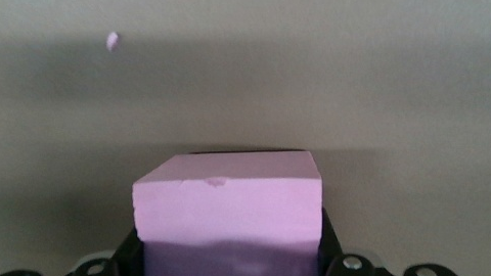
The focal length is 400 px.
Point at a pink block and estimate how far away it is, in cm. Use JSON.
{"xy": [229, 223], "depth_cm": 12.5}
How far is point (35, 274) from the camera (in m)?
0.108
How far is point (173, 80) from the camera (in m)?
0.184
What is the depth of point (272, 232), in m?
0.125
